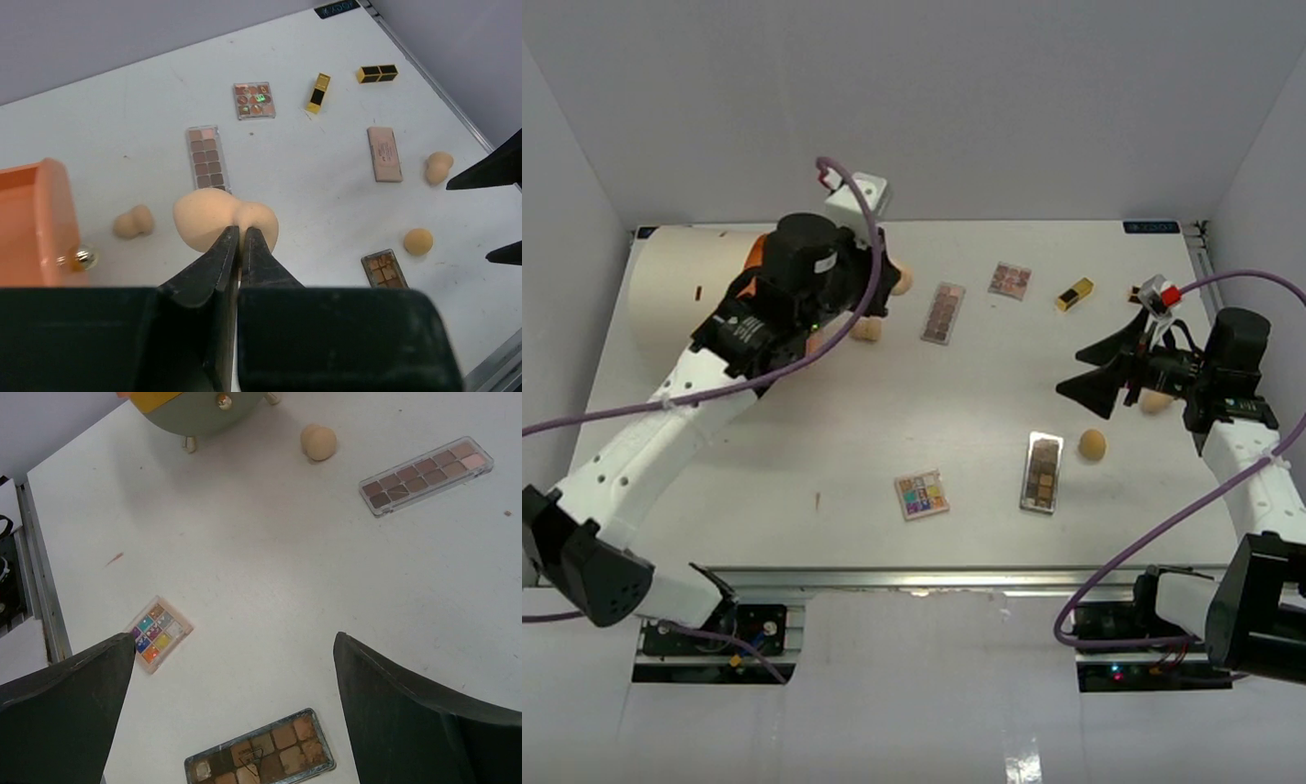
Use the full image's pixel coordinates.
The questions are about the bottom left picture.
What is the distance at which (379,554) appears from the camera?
0.382 m

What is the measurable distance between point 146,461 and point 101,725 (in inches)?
23.22

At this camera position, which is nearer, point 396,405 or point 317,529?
point 317,529

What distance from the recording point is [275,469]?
0.502 meters

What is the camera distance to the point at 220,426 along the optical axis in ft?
1.820

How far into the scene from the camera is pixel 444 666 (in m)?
0.306

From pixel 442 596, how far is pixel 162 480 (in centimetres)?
44.2

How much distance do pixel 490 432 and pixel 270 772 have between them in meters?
0.431

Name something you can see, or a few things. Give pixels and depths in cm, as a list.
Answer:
- brown palette (259,760): 30.8 cm
- colourful palette (159,633): 41.6 cm

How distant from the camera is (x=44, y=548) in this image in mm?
593

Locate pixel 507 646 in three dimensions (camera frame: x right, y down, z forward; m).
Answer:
(0.204, 0.049, 0.299)

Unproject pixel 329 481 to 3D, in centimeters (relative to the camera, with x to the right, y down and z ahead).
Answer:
(8.5, -13.3, 45.8)

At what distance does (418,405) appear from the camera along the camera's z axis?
47.6 centimetres

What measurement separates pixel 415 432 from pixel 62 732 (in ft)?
1.617

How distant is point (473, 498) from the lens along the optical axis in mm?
381

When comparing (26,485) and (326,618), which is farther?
(26,485)

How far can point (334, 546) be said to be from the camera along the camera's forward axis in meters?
0.405

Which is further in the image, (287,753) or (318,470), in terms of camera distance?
(318,470)
